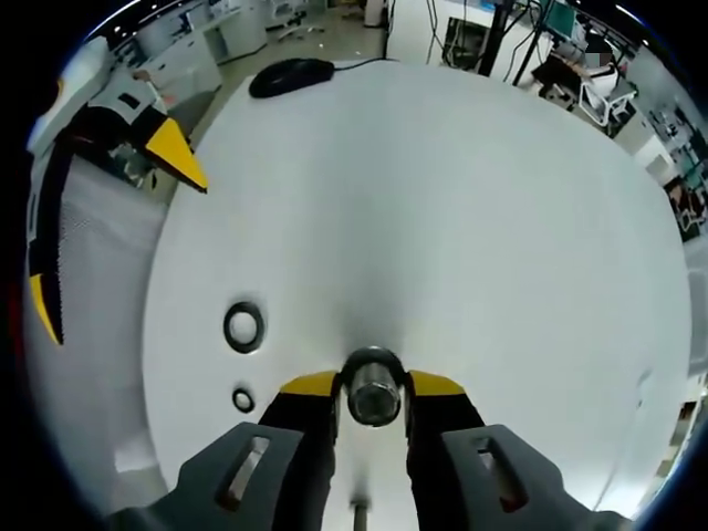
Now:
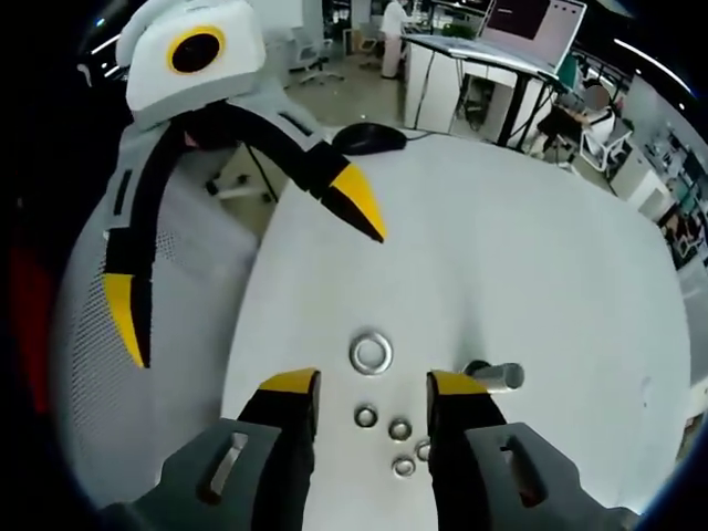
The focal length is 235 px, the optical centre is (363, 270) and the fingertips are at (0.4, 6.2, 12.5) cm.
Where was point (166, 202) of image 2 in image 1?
[73, 194]
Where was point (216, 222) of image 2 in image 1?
[121, 201]
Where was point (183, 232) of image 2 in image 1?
[93, 218]
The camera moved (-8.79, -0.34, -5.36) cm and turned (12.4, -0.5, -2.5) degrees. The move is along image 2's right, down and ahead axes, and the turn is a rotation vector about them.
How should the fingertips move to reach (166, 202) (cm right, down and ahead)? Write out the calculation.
Match in image 1: (73, 194)
Lens distortion: too large to triangulate
Depth by eye ~ 14.3 cm
Right of the camera ~ -17.0 cm
Down from the camera ~ -5.8 cm
From the fingertips = (right, down, depth) - fingertips = (-17.0, -5.8, 14.3) - (0.4, 6.2, 12.5) = (-17.4, -12.0, 1.8) cm
Is that point where the fingertips would close? no
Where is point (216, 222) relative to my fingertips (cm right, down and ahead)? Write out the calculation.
Match in image 1: (121, 201)
Lens distortion: too large to triangulate
Depth by eye ~ 19.4 cm
Right of the camera ~ -14.4 cm
Down from the camera ~ -4.6 cm
From the fingertips = (right, down, depth) - fingertips = (-14.4, -4.6, 19.4) - (0.4, 6.2, 12.5) = (-14.8, -10.8, 6.9) cm
Is that point where the fingertips would close? no
